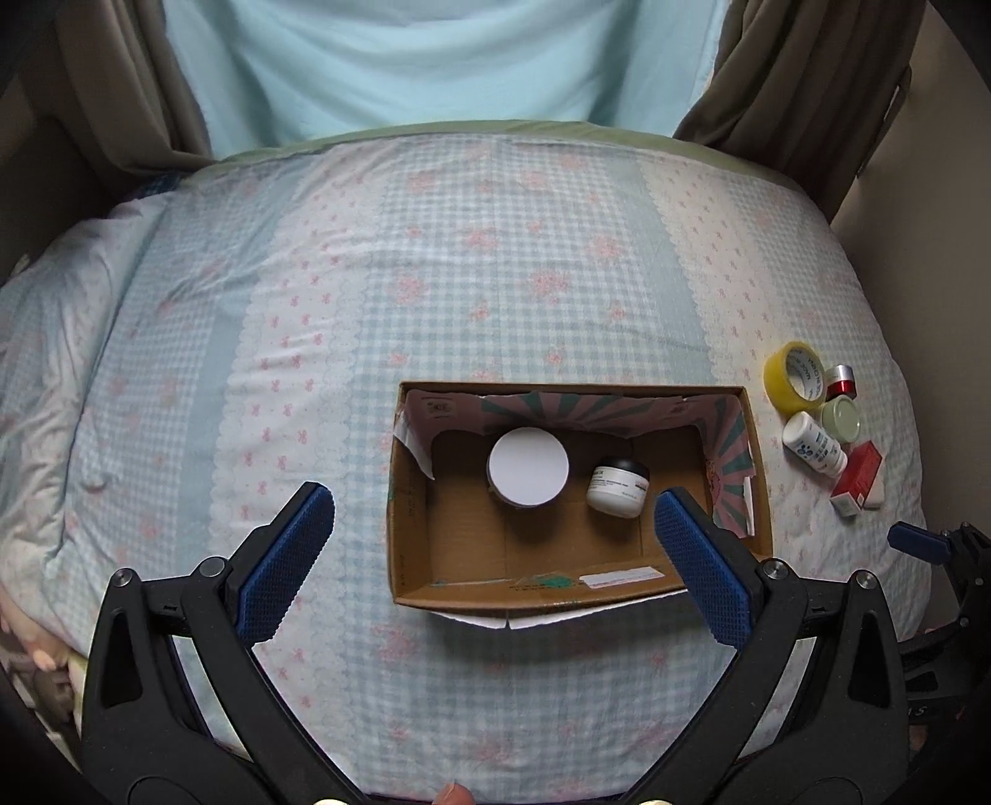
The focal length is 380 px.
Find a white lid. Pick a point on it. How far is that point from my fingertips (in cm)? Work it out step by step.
Where the fingertips would meet: pixel (495, 478), depth ~ 13.1 cm
White lid: pixel (528, 462), depth ~ 32.2 cm
Ahead = object depth - fingertip depth = 32.2 - 13.1 = 19.1 cm
Right of the fingertips ~ 2.7 cm
Down from the fingertips ~ 3.7 cm
Total distance = sqrt(ahead**2 + right**2 + down**2) = sqrt(19.1**2 + 2.7**2 + 3.7**2) = 19.6 cm
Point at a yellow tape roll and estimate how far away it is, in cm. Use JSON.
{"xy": [786, 384], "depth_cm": 37.8}
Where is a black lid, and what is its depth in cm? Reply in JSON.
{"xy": [617, 462], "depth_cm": 33.3}
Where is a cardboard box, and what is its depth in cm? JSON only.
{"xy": [469, 555], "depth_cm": 33.6}
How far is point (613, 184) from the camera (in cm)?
54.8
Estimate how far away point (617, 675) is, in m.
0.283
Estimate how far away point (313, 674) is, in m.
0.272
